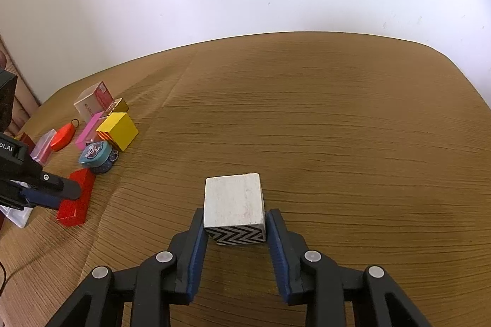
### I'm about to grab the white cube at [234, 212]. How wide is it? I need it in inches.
1.1 in.

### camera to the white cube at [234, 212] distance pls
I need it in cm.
9.7 cm.

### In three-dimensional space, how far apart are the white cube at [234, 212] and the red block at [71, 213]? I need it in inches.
5.5 in.

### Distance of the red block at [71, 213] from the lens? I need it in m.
0.138 m.

